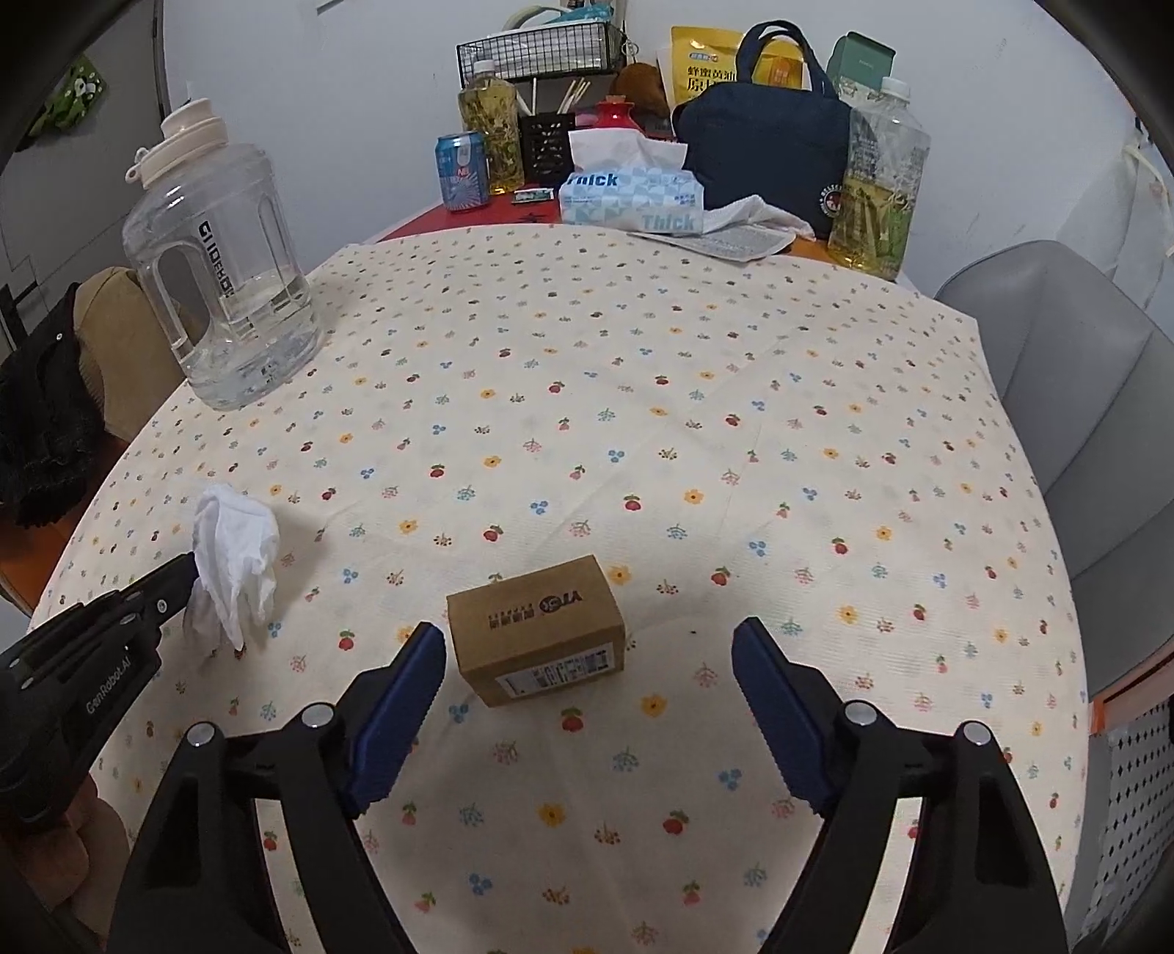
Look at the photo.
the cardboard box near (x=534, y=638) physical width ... 4.6 cm
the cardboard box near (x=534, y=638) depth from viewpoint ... 11.5 cm
